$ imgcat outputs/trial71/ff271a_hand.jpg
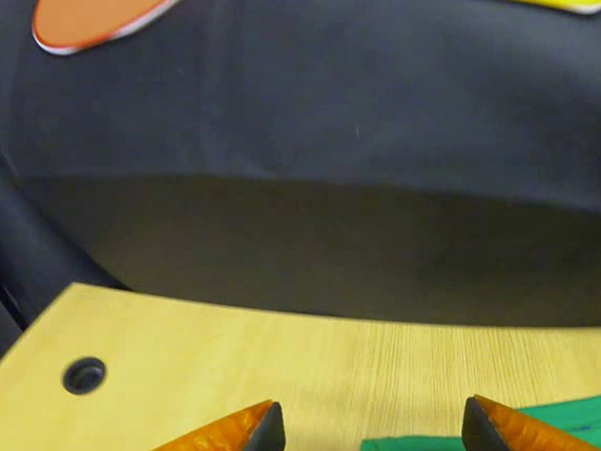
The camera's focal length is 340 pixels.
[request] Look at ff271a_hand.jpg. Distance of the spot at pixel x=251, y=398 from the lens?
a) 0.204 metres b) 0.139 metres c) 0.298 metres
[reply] c
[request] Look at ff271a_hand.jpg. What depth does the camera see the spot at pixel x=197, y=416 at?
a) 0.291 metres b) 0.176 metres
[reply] a
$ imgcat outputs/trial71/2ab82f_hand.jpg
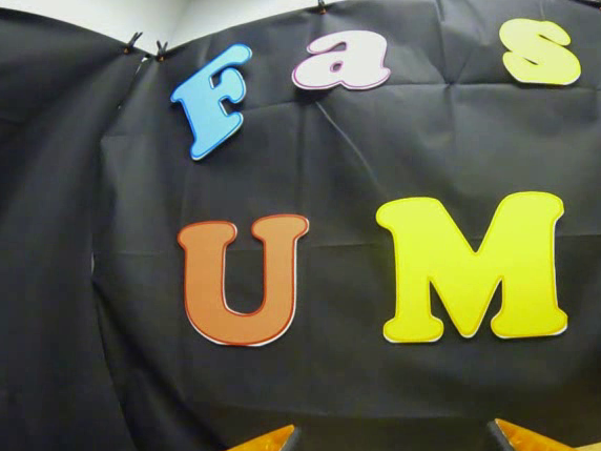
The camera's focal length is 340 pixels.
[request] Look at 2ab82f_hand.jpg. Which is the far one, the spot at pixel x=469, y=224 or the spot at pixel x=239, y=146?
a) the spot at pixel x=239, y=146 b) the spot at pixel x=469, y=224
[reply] a
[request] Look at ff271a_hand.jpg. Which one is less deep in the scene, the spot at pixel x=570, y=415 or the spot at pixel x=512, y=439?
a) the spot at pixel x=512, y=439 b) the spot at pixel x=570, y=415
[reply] a
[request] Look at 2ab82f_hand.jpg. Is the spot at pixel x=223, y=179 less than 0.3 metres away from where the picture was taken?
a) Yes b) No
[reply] b
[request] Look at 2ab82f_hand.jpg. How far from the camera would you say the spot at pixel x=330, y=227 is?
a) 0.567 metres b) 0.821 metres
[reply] a
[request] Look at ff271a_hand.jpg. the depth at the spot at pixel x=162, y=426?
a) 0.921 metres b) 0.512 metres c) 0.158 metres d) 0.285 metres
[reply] d
